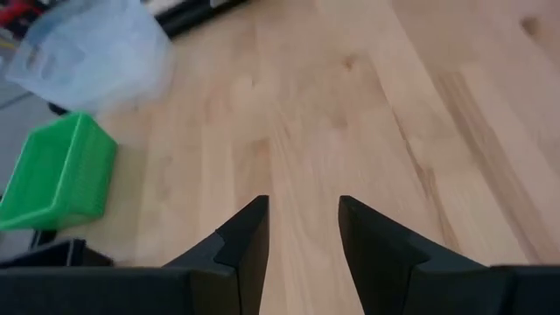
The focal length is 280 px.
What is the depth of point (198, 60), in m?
0.46
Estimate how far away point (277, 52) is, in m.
0.40
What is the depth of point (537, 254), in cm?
19.7
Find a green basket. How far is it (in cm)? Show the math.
Location: (76, 143)
Opposite edges: (16, 166), (109, 184)
Apparent size = sqrt((109 - 16)^2 + (184 - 166)^2) = 95 px
True size ≈ 12.8 cm
Distance from the camera = focal length * true size / apparent size = 280 * 12.8 / 95 = 37.7 cm
